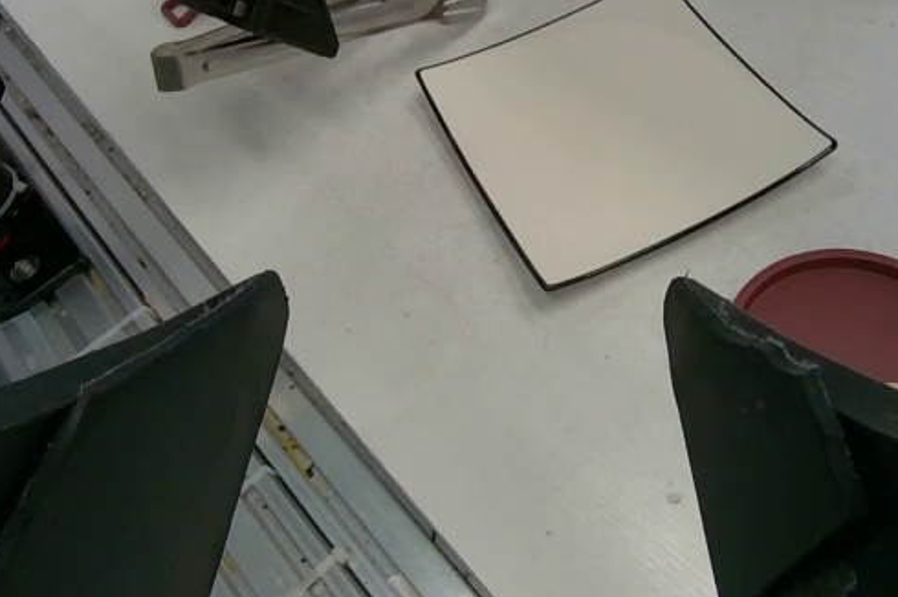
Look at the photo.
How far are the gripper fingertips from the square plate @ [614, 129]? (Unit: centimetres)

I'd put it at 37 centimeters.

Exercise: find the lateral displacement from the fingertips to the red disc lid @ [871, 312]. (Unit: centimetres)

Close to 22 centimeters to the right.

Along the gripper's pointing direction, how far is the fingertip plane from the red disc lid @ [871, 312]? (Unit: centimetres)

Around 14 centimeters forward.

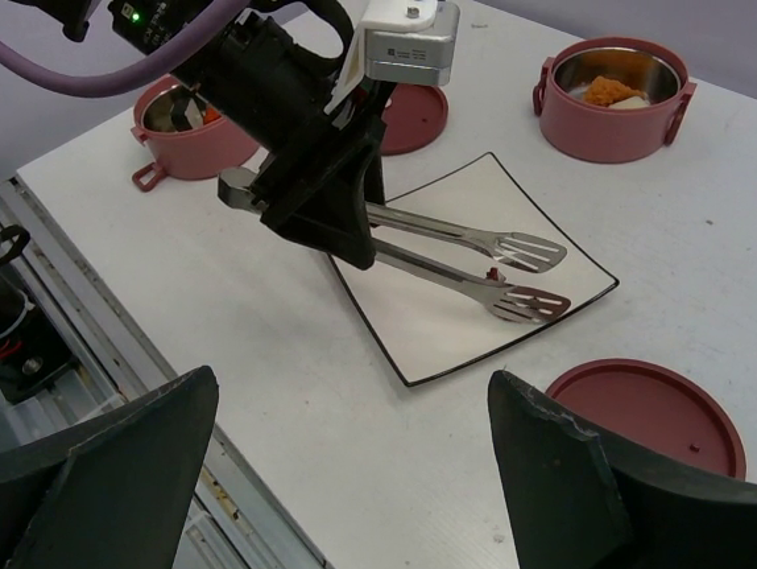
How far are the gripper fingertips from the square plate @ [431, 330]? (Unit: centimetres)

I'd put it at 32 centimeters.

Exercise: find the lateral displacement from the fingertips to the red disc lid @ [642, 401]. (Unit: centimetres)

Close to 22 centimeters to the right.

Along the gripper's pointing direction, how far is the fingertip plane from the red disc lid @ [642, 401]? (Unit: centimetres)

Around 13 centimeters forward.

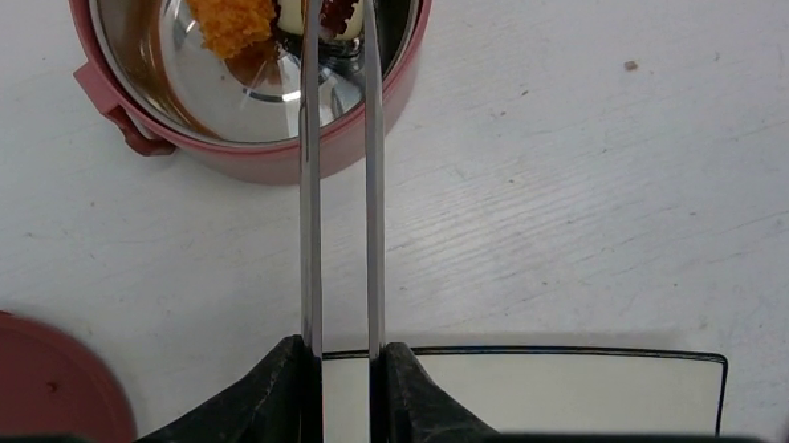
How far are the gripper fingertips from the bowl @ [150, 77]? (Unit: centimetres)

I'd put it at 17 centimeters.

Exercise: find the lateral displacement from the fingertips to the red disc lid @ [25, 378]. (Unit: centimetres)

Close to 17 centimeters to the left.

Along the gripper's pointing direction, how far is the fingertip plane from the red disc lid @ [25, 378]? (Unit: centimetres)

Around 5 centimeters forward.

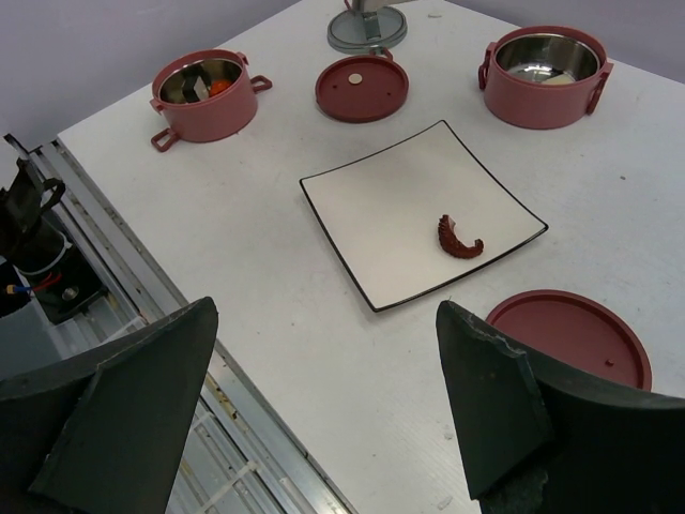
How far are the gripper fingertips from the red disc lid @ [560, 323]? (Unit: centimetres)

I'd put it at 34 centimeters.

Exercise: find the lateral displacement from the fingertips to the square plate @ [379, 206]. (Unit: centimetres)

Close to 5 centimeters to the right.

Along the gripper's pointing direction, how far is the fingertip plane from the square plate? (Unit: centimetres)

Around 30 centimeters forward.

